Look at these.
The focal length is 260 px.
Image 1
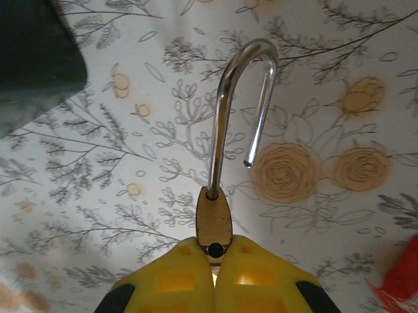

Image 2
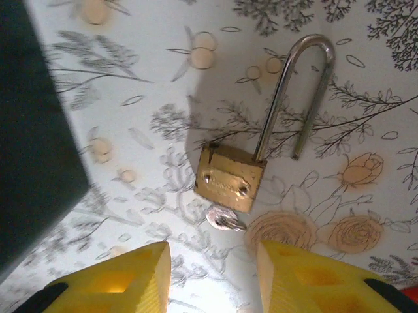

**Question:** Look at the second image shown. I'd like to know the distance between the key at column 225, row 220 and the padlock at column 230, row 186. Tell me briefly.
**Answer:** The distance is about 1.3 inches.

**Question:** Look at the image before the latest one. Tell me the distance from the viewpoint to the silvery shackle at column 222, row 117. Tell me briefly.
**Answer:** It's roughly 3.1 inches from the lens.

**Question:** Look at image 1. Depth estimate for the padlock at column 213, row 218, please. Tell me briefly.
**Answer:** Maybe 3.6 inches.

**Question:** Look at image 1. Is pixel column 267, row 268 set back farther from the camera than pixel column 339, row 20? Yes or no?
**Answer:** No

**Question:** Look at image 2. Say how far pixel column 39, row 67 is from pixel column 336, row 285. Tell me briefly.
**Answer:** Estimated: 5.3 inches.

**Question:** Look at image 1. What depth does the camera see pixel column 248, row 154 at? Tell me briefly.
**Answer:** Maybe 5.6 inches.

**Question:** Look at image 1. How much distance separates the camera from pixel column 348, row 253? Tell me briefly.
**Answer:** Approximately 6.2 inches.

